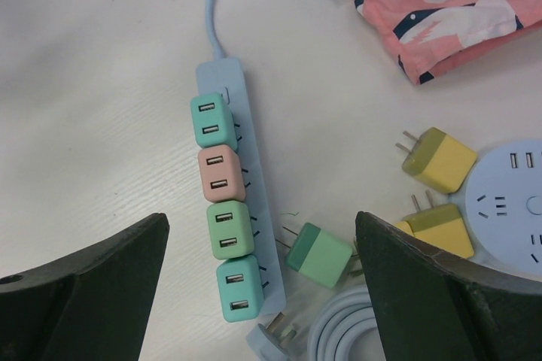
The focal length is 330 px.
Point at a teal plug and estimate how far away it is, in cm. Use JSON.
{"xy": [237, 272], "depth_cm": 22.4}
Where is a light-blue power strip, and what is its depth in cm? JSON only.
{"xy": [219, 73], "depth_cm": 29.8}
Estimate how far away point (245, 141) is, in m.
0.285
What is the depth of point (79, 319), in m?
0.079
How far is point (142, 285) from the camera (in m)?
0.118
